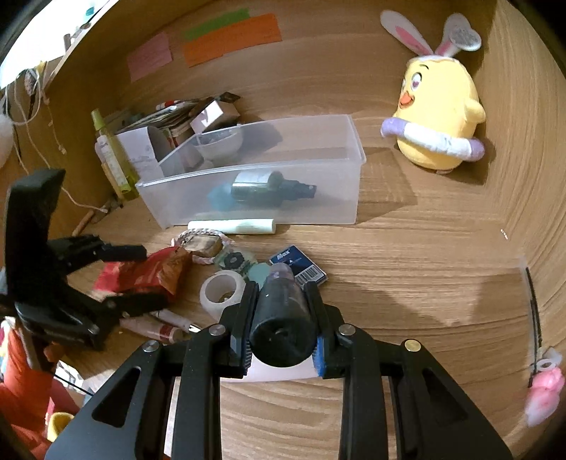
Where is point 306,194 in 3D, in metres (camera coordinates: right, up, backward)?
(0.025, 0.037, -0.200)

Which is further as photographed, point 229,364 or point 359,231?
point 359,231

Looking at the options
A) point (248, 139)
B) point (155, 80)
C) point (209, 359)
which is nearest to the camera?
point (209, 359)

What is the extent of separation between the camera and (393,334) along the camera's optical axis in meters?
0.129

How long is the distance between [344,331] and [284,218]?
163 mm

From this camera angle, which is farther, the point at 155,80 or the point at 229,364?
the point at 155,80

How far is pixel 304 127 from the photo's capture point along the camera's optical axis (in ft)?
0.967

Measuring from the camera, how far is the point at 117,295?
12.6cm

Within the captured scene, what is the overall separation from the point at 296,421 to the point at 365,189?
0.255m

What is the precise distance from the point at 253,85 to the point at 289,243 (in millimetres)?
333

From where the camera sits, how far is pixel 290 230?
0.227 m

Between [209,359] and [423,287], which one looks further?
[423,287]

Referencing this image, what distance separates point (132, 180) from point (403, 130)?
491 millimetres

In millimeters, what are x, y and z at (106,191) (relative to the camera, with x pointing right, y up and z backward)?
(-451, 111, -430)

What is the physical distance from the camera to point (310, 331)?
75mm

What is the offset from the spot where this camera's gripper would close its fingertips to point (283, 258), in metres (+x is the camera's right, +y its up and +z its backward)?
(0.003, 0.016, -0.063)

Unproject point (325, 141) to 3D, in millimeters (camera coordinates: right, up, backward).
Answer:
(70, 141, -303)

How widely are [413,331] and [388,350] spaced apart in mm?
84

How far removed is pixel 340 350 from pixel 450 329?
11.9cm

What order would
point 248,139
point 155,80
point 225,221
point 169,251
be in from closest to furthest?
point 169,251 < point 225,221 < point 248,139 < point 155,80

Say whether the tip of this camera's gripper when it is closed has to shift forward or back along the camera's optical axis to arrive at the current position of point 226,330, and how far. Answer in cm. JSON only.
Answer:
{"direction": "back", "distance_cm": 5.1}

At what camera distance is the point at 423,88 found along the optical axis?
183 millimetres

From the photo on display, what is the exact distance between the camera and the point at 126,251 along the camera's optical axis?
0.609 feet

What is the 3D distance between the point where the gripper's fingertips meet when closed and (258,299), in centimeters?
2.8

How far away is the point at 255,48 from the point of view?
11.55 inches

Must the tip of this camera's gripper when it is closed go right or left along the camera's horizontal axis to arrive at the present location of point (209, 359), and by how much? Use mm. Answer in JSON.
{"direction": "left", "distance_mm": 24}

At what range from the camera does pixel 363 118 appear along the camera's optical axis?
349 mm
